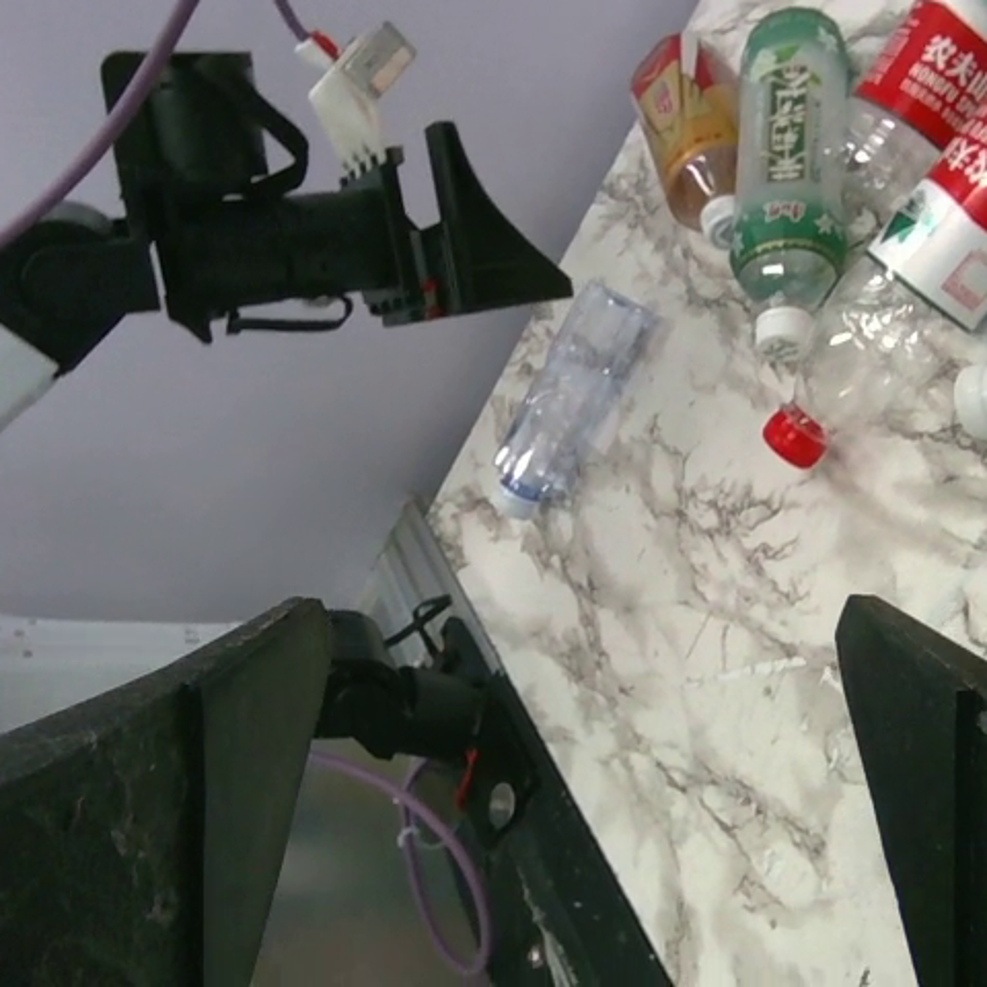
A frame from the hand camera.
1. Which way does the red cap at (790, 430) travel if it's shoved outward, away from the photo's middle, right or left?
right
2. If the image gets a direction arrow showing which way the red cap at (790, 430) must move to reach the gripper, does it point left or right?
left
